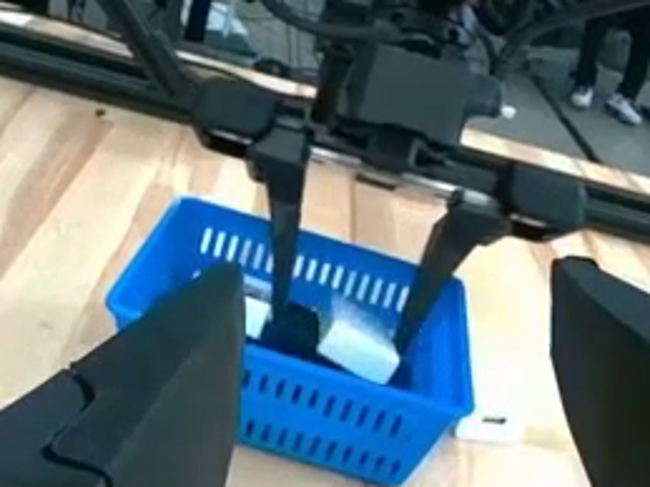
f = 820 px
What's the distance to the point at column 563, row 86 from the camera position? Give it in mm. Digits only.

4285

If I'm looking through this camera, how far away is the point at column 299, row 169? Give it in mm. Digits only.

366

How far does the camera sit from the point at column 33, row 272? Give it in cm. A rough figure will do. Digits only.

43

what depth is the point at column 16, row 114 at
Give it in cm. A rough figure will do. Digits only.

58

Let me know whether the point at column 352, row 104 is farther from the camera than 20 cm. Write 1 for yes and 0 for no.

1

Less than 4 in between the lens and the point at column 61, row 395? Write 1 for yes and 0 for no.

1

